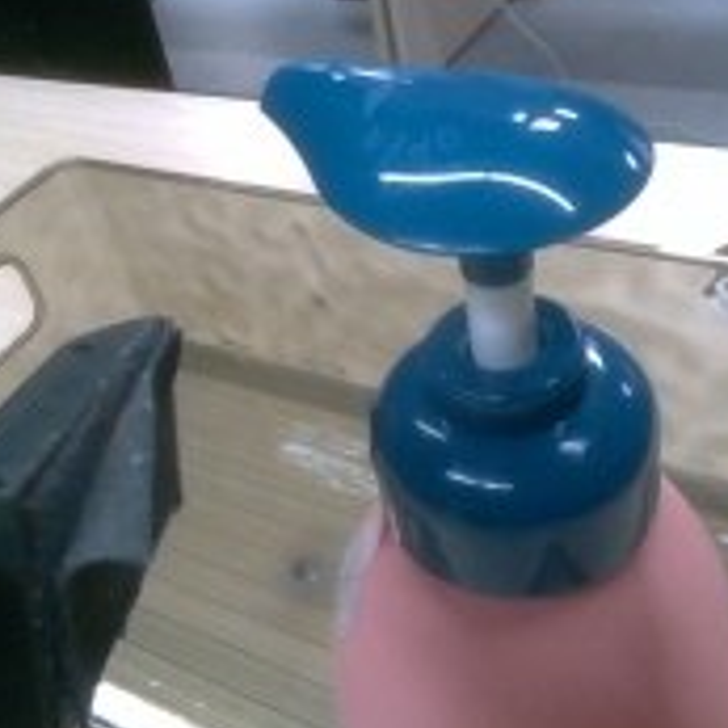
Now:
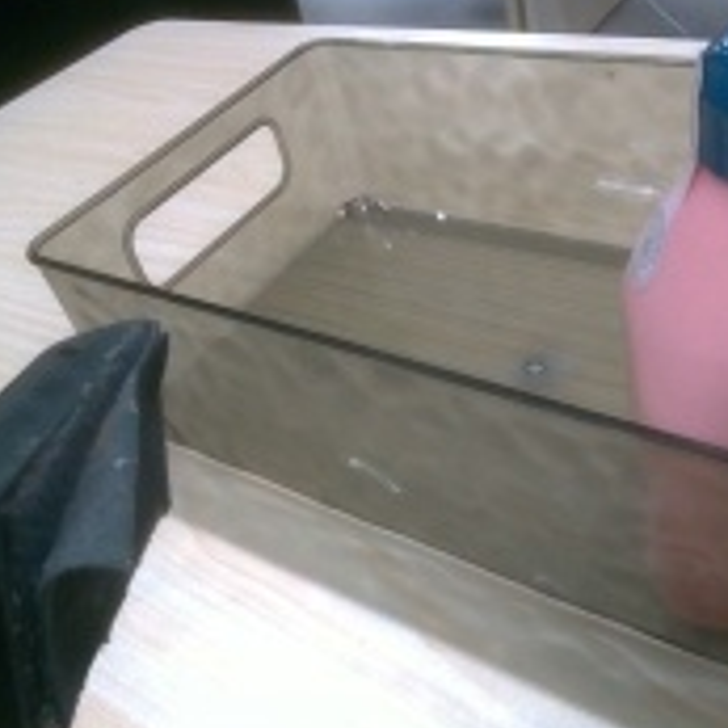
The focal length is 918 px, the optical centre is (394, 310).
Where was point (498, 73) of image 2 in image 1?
[268, 215]
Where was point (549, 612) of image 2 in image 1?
out of view
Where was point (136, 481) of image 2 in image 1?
on the gripper
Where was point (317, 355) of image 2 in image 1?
out of view
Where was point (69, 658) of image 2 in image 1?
on the gripper
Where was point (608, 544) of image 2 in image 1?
out of view
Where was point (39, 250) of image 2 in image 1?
out of view
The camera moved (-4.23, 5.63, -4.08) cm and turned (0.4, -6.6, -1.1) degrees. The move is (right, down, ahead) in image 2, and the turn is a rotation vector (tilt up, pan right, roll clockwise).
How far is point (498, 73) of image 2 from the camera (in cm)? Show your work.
Match in image 1: (268, 215)
Lens distortion: small
With the camera's turn undone = (268, 215) rotated by (-0.4, 6.6, 1.1) degrees = (376, 221)
Parallax in y = 221 - 73 = 148 px
Pixels from centre = 221 - 310 = -89 px
Depth = (focal length × move down - pixels from centre × move ahead) / parallax = (918 × 5.63 - (-89) × (-4.08)) / 148 = (5168.34 - 363.12) / 148 = 4805.22 / 148 = 32.5 cm
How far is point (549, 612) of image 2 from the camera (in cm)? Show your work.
Match in image 1: out of view, so can't triangulate
Estimated depth ≈ 23.4 cm
